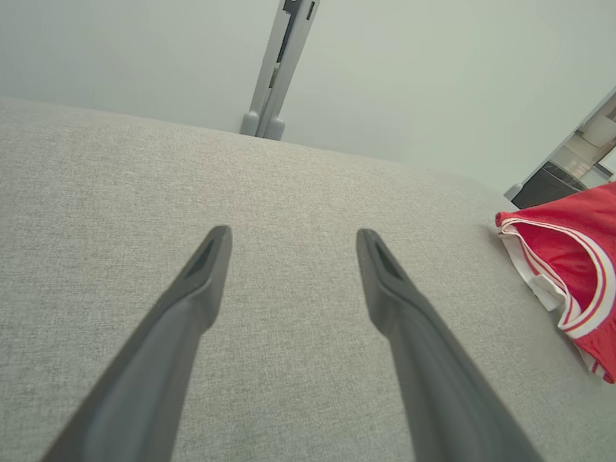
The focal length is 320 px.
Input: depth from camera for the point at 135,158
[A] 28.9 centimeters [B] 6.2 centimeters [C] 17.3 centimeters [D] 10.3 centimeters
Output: [A]
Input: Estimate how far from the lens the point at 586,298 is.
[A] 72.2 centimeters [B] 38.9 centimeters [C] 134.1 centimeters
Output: [B]
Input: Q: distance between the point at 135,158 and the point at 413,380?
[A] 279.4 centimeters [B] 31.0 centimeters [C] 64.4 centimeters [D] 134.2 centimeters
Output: [B]
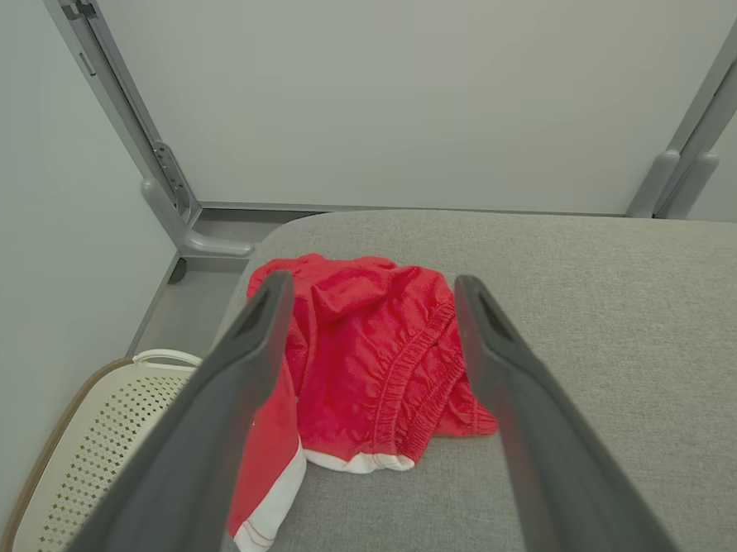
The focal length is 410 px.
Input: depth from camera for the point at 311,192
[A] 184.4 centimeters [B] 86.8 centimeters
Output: [B]
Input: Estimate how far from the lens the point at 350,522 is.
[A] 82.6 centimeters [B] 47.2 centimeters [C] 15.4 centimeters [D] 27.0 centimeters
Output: [D]
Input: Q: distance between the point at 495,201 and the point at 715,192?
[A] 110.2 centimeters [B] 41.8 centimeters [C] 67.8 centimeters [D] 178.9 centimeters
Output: [B]
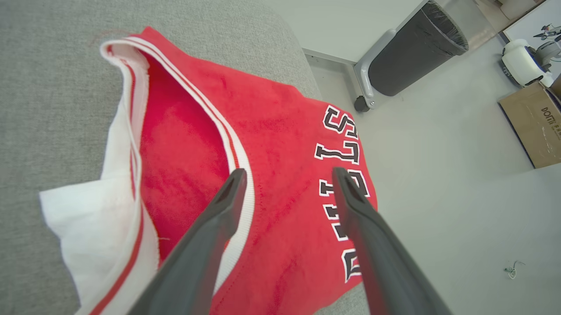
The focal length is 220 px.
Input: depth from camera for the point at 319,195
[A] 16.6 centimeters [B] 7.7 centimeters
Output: [A]
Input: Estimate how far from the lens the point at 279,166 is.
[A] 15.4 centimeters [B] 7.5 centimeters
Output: [A]
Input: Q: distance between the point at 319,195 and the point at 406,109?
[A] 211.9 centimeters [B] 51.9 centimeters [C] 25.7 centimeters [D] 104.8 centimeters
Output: [D]
